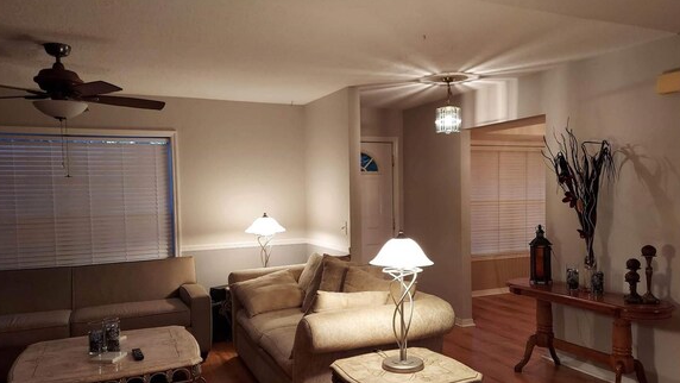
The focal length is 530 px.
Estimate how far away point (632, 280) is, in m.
3.623
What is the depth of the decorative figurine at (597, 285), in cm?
391.8
